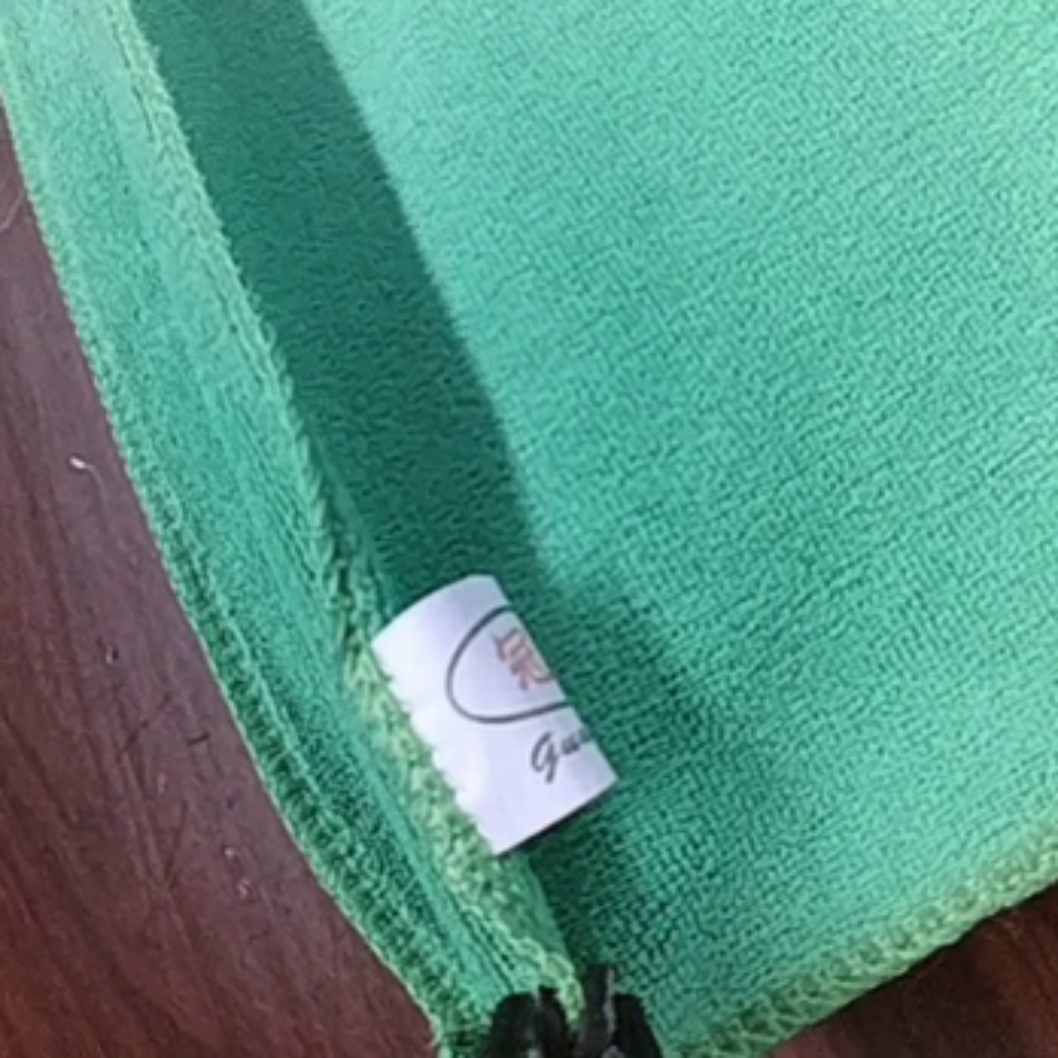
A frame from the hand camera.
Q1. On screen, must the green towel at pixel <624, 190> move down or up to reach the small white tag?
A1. down

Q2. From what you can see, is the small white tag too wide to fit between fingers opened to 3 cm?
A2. No

